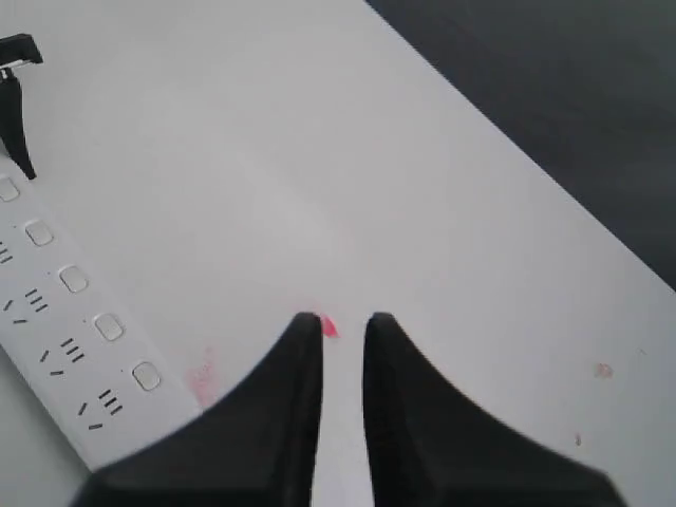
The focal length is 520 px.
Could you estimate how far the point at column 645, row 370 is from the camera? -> 0.476m
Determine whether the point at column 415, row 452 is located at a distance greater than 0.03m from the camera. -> yes
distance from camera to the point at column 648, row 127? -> 0.741m
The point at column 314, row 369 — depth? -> 0.096m
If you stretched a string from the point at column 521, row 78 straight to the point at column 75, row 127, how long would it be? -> 0.656m
